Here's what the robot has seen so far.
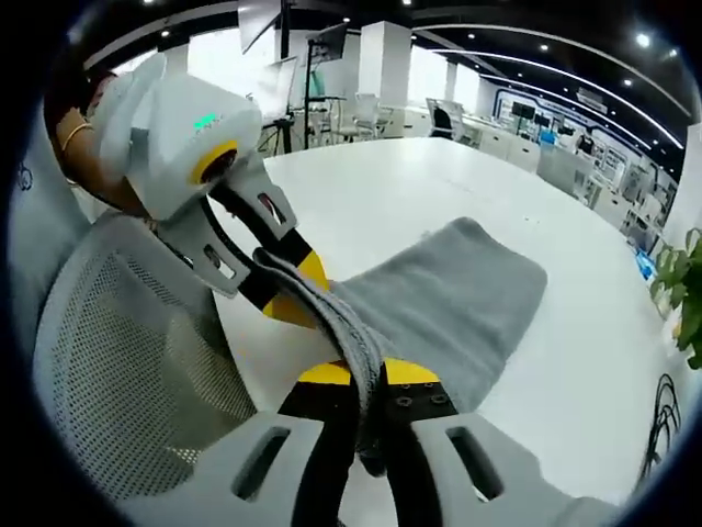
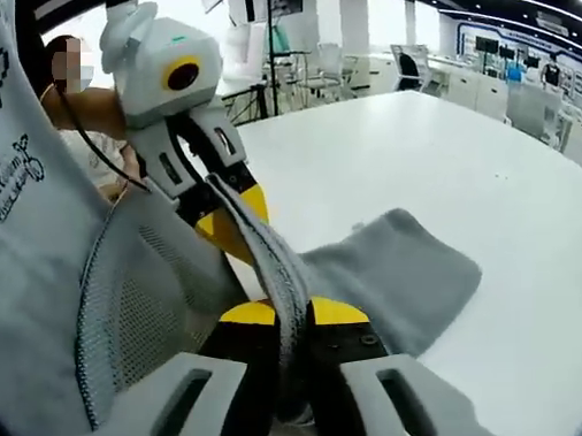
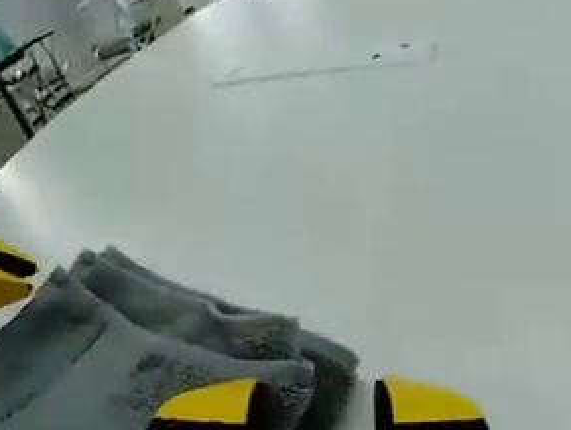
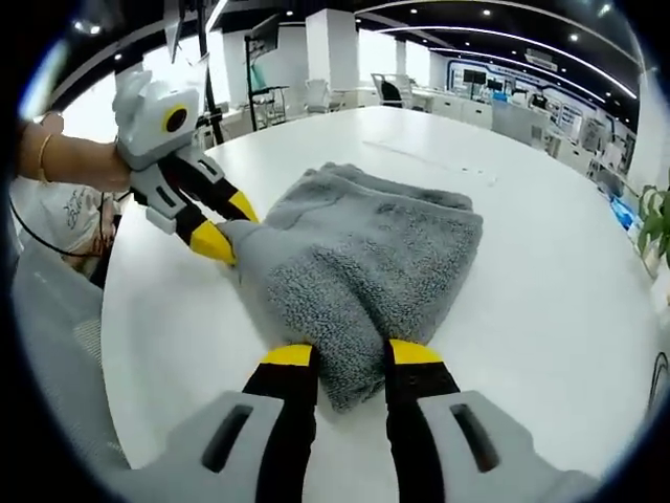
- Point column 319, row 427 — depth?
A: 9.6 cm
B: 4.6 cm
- A: 9.6 cm
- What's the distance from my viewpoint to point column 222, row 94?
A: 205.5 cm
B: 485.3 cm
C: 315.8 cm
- C: 315.8 cm
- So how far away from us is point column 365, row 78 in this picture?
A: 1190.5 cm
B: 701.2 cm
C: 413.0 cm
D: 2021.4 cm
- C: 413.0 cm
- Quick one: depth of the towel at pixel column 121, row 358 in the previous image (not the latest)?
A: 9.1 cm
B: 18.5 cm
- B: 18.5 cm
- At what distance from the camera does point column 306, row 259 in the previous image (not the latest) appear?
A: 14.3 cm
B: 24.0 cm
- B: 24.0 cm
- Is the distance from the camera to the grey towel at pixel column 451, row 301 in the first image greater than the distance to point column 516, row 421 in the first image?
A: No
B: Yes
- B: Yes
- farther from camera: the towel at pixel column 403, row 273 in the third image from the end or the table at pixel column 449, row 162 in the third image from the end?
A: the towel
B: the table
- B: the table
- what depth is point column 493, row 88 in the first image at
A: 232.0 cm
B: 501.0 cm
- B: 501.0 cm
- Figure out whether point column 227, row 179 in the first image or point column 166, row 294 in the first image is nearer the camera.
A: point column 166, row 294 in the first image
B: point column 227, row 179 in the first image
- B: point column 227, row 179 in the first image
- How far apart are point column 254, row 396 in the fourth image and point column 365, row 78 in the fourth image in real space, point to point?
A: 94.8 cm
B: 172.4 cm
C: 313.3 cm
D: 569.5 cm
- D: 569.5 cm
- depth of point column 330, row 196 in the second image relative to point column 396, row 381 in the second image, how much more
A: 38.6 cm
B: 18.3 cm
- A: 38.6 cm
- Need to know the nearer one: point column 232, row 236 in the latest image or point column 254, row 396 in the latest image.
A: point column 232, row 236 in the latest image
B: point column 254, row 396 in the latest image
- B: point column 254, row 396 in the latest image
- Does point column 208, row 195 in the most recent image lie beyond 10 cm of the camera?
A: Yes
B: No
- A: Yes
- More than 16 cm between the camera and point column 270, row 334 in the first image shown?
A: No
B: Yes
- B: Yes
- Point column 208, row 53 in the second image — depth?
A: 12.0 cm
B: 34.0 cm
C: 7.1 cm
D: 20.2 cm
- A: 12.0 cm
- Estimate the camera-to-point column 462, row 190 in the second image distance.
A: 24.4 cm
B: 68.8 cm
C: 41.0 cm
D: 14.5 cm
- C: 41.0 cm
